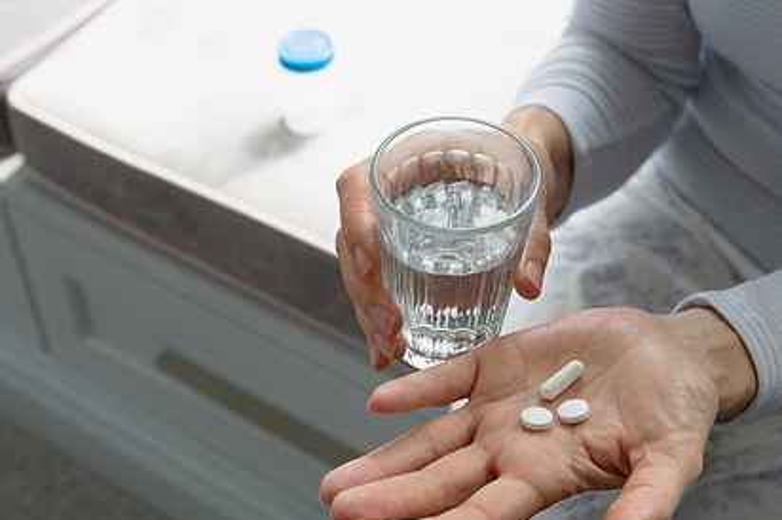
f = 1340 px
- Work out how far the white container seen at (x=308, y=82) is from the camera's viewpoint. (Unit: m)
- approx. 0.90 meters
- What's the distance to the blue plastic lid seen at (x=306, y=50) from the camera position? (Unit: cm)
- approx. 88 centimeters
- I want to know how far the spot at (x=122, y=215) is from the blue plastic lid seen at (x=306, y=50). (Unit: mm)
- approx. 173 millimeters
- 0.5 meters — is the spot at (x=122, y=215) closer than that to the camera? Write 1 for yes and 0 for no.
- 0
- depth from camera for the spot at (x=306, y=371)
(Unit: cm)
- approx. 92 centimeters
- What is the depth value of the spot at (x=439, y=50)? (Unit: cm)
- approx. 96 centimeters
